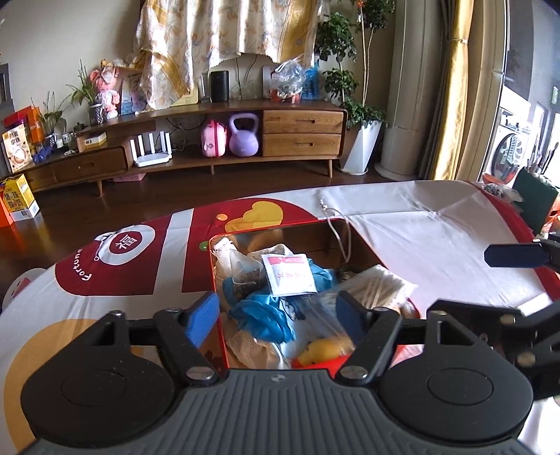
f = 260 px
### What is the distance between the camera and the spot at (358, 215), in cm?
44.6 cm

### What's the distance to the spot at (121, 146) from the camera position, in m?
1.266 m

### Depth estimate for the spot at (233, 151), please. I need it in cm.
149.2 cm

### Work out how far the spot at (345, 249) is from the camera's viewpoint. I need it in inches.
12.6 in

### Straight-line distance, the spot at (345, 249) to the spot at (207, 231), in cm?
21.2 cm

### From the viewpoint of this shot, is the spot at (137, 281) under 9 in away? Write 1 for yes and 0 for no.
0

